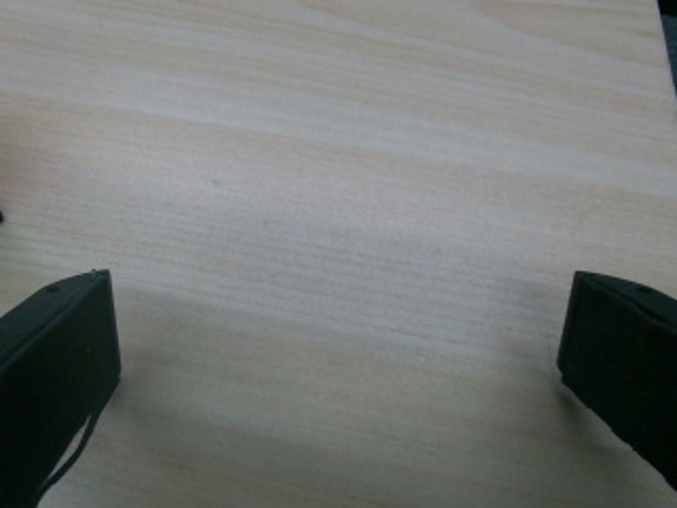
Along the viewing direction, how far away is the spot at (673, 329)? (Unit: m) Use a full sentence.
Relative to the camera, the spot at (673, 329) sits at a depth of 0.068 m.

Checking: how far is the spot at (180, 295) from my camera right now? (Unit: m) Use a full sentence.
Looking through the camera, the spot at (180, 295) is about 0.104 m away.

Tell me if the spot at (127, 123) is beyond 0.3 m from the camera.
no

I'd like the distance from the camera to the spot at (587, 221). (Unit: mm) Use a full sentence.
The range from the camera to the spot at (587, 221) is 122 mm.

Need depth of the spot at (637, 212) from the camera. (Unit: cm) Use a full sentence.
The spot at (637, 212) appears at a camera distance of 12.5 cm.

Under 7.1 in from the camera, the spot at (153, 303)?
yes

